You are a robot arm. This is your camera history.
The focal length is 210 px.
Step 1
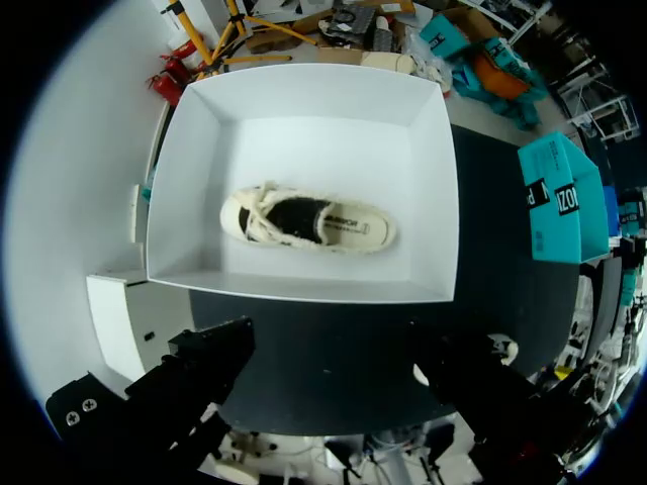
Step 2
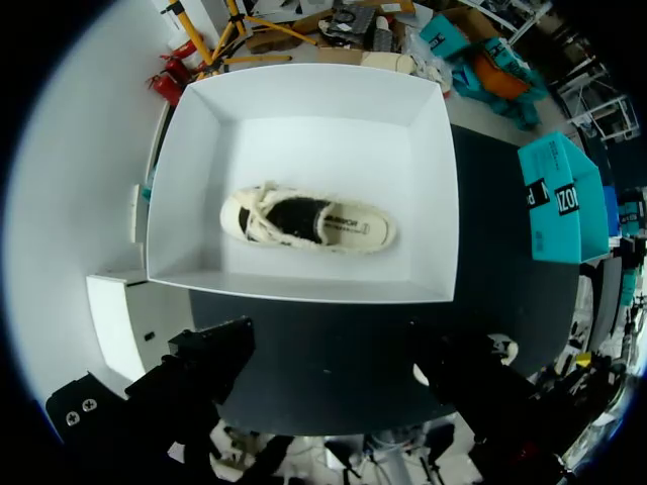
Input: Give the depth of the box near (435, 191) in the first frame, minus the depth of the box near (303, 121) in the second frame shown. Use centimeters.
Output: -8.4
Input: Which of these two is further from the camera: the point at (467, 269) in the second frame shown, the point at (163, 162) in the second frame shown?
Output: point at (467, 269) in the second frame shown
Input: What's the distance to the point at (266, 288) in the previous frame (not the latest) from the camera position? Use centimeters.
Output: 23.7
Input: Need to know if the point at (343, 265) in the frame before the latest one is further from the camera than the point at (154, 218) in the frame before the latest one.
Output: Yep.
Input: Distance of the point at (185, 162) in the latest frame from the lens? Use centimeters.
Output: 25.6
